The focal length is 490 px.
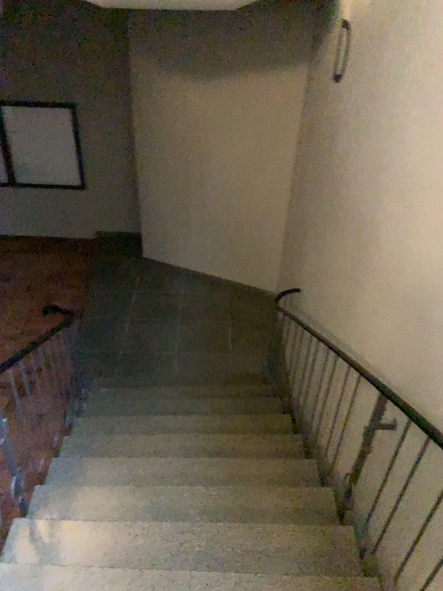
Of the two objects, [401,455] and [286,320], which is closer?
[401,455]

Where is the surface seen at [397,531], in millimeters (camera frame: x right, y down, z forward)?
(748, 1025, 2084)

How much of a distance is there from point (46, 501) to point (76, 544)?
1.34ft

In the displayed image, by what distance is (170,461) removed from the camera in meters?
3.01

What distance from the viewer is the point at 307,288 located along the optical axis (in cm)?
400

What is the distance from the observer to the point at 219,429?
3.50 m

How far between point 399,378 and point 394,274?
0.48 metres

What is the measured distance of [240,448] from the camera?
3205mm

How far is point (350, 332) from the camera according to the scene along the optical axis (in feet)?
9.41

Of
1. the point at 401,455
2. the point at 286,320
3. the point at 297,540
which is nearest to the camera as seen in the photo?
the point at 401,455

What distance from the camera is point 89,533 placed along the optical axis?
7.50 ft

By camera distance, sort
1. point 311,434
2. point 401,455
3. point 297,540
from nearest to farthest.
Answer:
point 401,455 < point 297,540 < point 311,434

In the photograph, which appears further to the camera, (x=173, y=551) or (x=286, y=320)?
(x=286, y=320)

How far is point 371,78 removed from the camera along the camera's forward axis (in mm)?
2699

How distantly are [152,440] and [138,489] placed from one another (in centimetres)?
61

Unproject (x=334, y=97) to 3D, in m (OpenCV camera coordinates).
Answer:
(0.80, -1.35, 3.46)

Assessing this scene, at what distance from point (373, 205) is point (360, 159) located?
0.37 metres

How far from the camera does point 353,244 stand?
2895mm

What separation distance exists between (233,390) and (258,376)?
566mm

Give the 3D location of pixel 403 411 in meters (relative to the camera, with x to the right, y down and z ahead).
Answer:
(0.75, 0.50, 2.02)

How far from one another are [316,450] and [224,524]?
1017 millimetres

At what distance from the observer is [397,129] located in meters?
2.34
